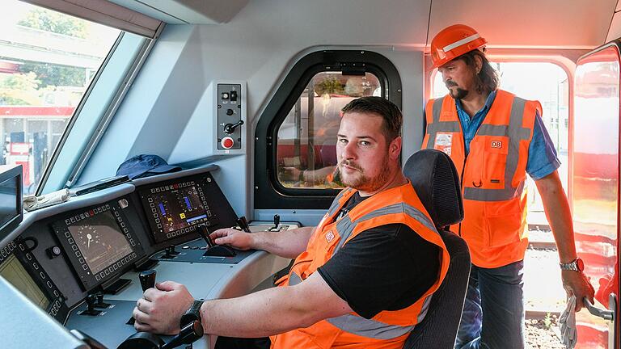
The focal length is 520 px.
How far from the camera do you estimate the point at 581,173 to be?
2.10 m

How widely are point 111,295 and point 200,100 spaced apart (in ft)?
5.03

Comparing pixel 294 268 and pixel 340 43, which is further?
pixel 340 43

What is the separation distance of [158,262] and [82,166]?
3.67 feet

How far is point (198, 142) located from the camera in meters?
3.09

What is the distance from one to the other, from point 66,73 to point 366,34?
5.31ft

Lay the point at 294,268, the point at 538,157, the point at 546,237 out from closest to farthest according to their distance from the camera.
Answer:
the point at 294,268, the point at 538,157, the point at 546,237

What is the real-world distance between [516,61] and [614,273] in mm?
1638

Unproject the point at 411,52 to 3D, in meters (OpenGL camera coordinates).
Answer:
(0.59, 0.71, -3.04)

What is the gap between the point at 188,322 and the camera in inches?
55.2

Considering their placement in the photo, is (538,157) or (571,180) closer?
(538,157)

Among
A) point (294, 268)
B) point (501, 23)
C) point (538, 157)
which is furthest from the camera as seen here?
point (501, 23)

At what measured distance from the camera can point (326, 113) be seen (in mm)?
3205

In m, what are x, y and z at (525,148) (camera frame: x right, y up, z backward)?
(0.95, 0.12, -2.30)

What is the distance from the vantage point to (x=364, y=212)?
154 centimetres

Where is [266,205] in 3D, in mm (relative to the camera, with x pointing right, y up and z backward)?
(-270, -191, -3195)

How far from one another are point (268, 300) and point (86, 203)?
0.86 m

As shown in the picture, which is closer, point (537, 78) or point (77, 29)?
point (77, 29)

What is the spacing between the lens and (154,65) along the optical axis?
117 inches

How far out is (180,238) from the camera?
2.54 m

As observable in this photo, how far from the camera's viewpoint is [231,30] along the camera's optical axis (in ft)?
9.86

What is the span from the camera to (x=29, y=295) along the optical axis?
150 cm

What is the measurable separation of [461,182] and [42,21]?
2011mm
